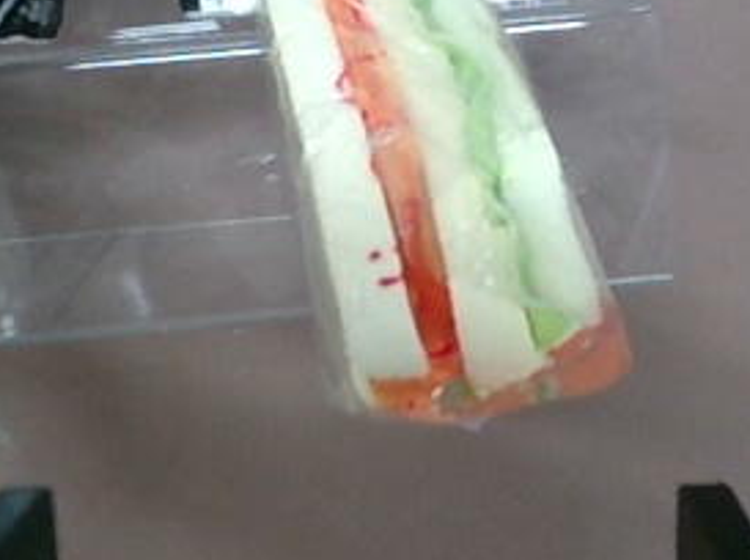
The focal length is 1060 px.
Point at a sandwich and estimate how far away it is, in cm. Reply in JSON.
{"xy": [465, 303], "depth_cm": 18.4}
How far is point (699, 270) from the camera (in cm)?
44.1
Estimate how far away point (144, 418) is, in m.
0.44
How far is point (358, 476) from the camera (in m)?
0.44
